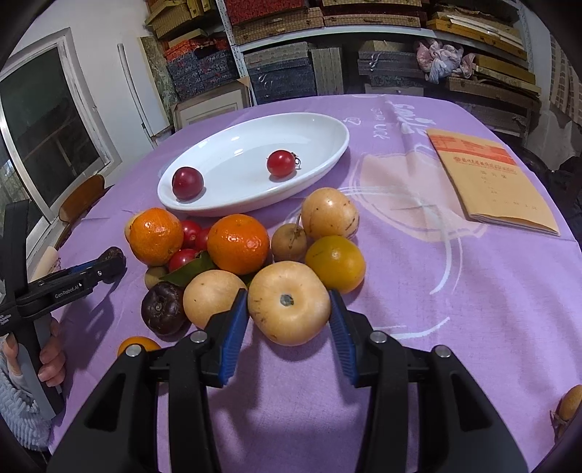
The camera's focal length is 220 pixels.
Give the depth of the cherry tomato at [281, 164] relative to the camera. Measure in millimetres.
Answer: The camera is 228 millimetres from the cherry tomato at [281, 164].
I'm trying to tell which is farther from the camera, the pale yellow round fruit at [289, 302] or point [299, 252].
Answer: Point [299, 252] lies farther out.
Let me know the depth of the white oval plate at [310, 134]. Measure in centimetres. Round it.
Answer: Maybe 31 centimetres.
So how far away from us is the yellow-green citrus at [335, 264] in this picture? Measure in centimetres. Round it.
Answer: Its depth is about 12 centimetres.
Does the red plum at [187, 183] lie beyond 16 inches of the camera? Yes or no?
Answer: No.
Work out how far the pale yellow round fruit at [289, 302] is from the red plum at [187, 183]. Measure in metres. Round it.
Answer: Roughly 0.19 metres in a straight line.
